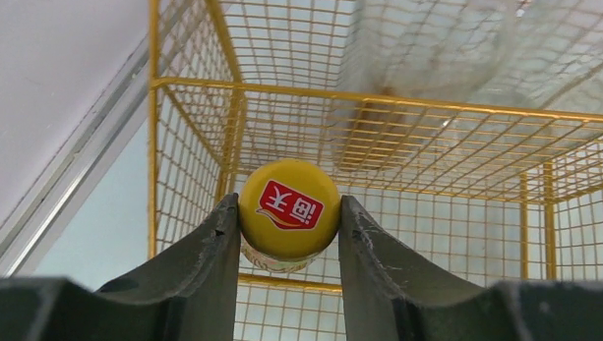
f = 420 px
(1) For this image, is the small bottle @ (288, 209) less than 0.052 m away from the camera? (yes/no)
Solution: No.
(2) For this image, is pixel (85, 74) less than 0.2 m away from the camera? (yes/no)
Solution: No.
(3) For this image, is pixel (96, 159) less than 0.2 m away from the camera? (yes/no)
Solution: No.
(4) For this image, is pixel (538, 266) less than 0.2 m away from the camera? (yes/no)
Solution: No.
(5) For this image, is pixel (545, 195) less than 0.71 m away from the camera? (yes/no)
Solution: Yes.
